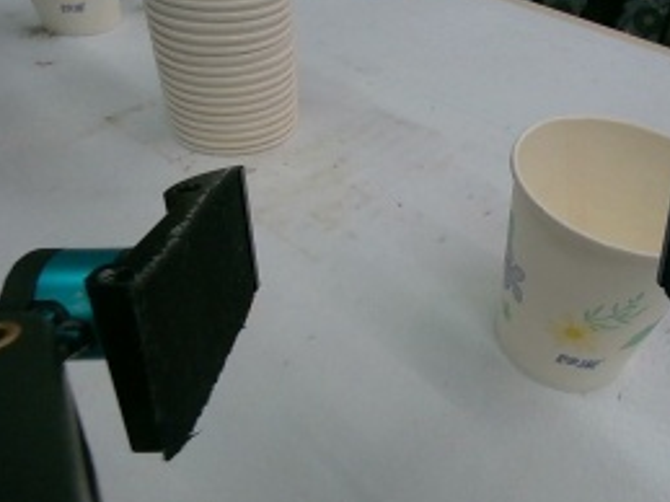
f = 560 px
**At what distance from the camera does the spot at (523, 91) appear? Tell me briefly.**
The camera is 36.8 cm from the spot at (523, 91).

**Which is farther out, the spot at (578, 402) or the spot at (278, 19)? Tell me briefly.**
The spot at (278, 19) is further away.

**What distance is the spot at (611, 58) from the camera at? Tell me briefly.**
41.2 cm, roughly.

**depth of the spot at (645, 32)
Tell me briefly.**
Around 154.3 cm.

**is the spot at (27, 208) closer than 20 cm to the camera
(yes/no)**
no

